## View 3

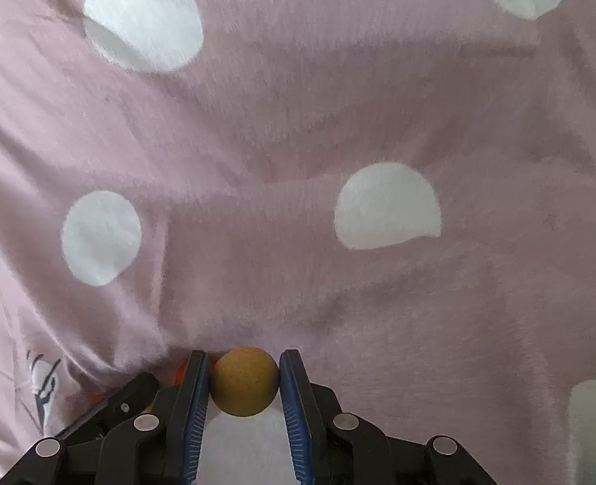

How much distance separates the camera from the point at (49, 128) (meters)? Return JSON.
{"result_m": 0.173}
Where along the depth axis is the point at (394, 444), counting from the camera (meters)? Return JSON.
{"result_m": 0.073}
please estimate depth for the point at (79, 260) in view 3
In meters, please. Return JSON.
{"result_m": 0.200}
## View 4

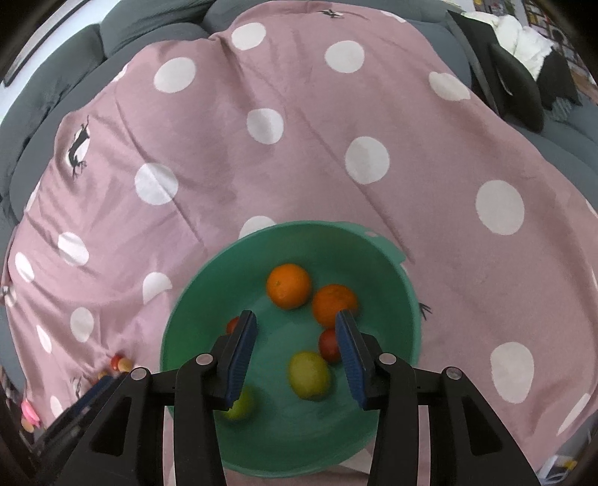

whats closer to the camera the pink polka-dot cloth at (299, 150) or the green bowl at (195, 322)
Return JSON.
{"result": "green bowl"}
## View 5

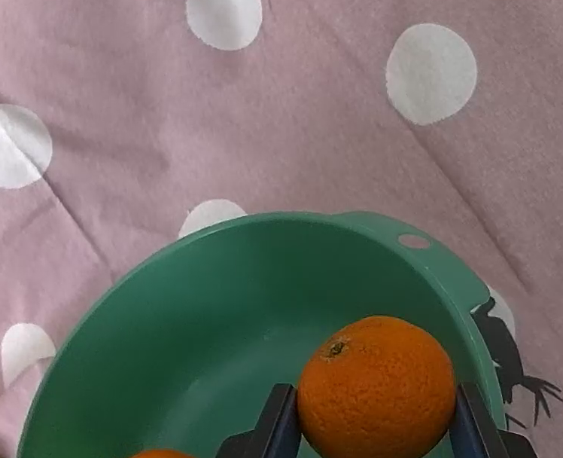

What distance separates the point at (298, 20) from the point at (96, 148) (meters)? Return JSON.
{"result_m": 0.177}
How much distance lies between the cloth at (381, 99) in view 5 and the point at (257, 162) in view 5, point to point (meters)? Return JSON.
{"result_m": 0.102}
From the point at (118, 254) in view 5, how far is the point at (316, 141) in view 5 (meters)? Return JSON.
{"result_m": 0.177}
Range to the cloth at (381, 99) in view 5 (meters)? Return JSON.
{"result_m": 0.301}
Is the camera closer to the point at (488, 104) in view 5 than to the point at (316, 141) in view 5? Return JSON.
{"result": true}
